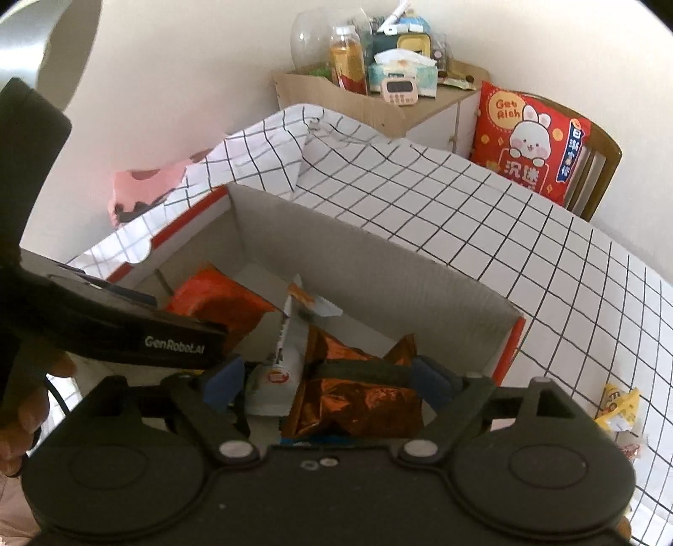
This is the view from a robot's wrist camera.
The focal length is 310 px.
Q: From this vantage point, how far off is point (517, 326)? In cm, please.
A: 16.4 cm.
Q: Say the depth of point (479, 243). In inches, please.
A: 13.8 in.
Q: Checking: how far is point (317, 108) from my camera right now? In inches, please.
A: 20.3 in.
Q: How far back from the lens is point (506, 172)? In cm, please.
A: 78.5 cm.
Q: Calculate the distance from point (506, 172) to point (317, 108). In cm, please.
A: 61.0 cm.
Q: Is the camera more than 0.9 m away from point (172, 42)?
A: No.
